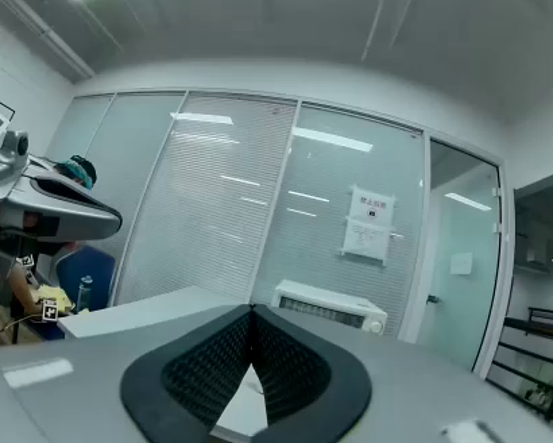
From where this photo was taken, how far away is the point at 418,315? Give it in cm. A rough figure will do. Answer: I'd say 146 centimeters.
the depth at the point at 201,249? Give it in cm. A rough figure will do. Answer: The depth is 139 centimeters.
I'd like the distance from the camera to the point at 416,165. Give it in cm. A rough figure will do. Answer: Estimated at 138 centimeters.
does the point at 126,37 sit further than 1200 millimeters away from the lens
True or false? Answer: true
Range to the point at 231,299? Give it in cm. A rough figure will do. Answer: Somewhere near 129 centimeters.
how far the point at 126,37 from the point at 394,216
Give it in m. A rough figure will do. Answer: About 4.12 meters.
